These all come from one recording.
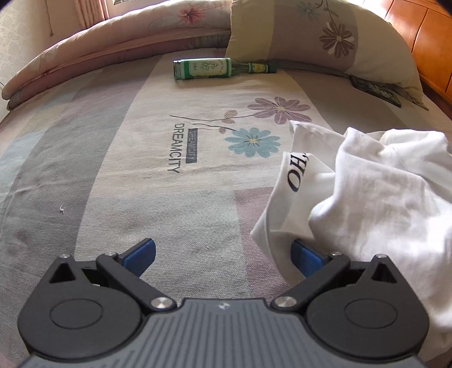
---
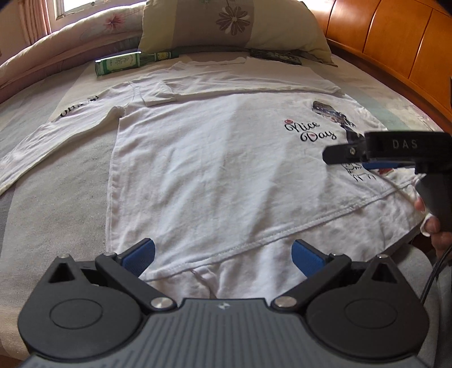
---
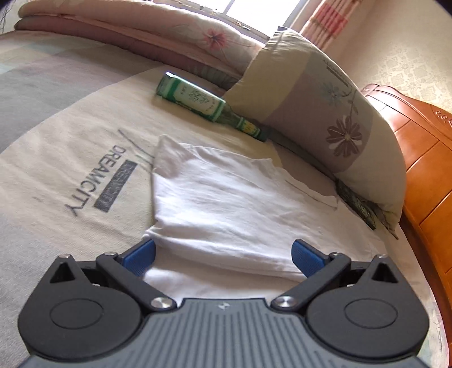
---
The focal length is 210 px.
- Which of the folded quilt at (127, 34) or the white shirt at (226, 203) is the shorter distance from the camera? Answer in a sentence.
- That would be the white shirt.
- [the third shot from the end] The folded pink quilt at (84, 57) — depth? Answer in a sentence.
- That's 562 millimeters.
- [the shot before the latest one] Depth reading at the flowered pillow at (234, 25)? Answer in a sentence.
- It's 495 millimeters away.
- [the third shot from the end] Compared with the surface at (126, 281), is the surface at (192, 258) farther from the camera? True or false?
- true
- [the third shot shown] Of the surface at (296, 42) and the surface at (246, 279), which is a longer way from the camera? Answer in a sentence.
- The farther one is the surface at (296, 42).
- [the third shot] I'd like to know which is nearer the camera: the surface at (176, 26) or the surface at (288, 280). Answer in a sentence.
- The surface at (288, 280) is the nearer one.
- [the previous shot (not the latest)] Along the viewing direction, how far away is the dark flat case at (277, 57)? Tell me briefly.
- About 537 millimeters from the camera.
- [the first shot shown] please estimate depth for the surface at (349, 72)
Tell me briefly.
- Maybe 444 millimeters.
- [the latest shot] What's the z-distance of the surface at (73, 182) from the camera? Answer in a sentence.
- That's 148 millimeters.
